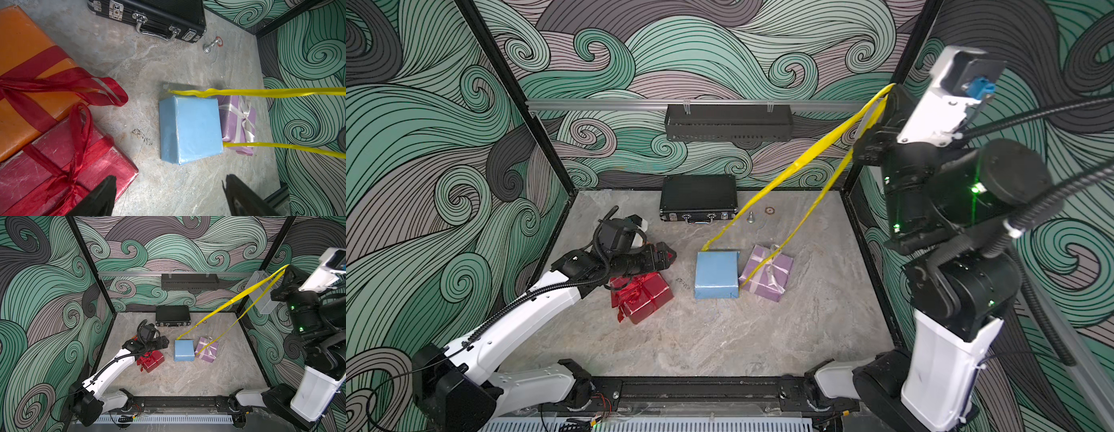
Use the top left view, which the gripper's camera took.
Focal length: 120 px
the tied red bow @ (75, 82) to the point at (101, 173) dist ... 127 millimetres
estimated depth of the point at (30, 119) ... 145 millimetres
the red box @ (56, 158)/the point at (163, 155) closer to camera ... the red box @ (56, 158)
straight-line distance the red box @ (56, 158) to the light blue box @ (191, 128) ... 217 millimetres
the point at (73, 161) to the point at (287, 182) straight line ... 862 millimetres
